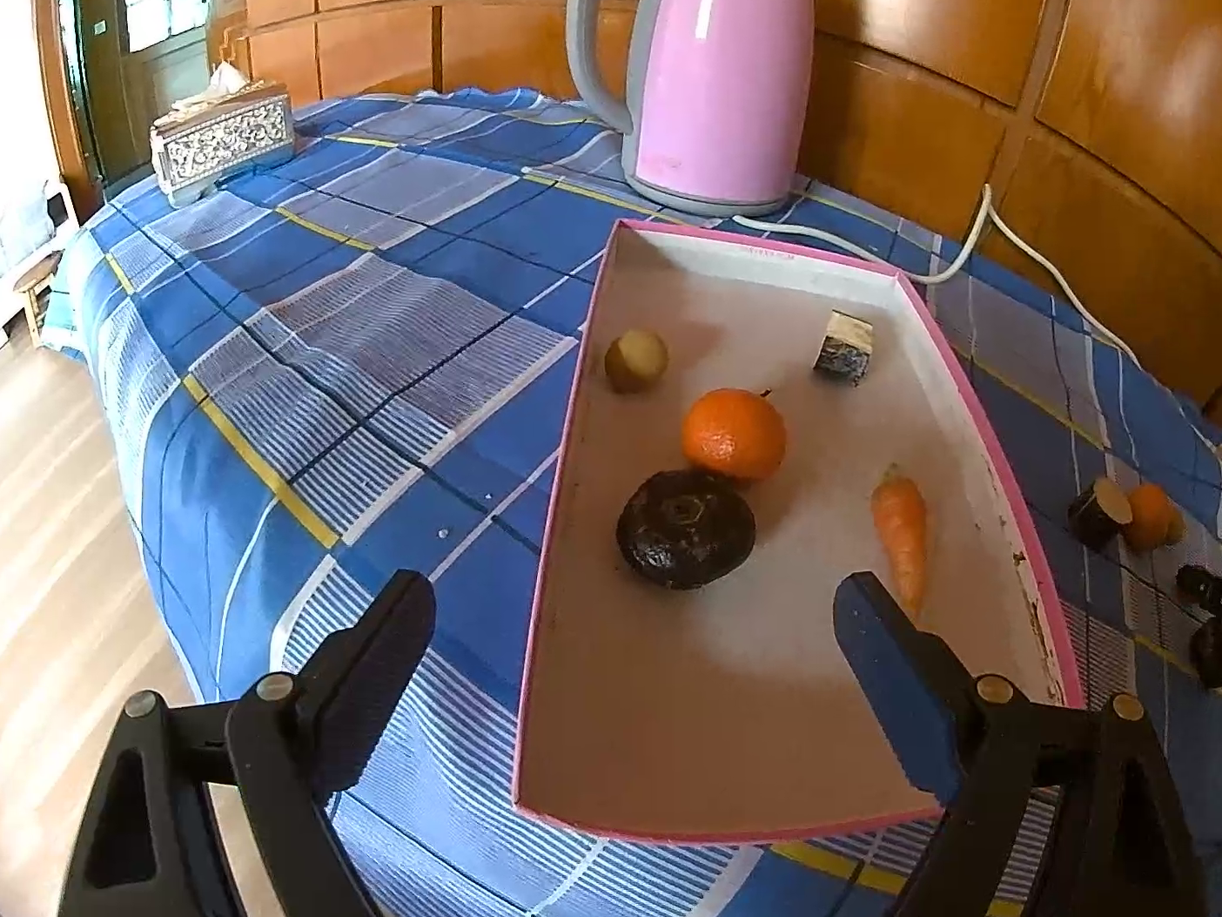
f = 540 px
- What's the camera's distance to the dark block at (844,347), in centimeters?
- I'd estimate 23.9 centimeters.
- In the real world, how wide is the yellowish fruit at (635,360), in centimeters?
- Around 2.8 centimeters across.
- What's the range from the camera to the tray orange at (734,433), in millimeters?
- Around 183 millimeters.
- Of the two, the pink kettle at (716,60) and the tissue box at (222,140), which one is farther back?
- The tissue box.
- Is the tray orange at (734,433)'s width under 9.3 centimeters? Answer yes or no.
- yes
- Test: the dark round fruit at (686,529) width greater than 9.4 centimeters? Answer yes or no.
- no
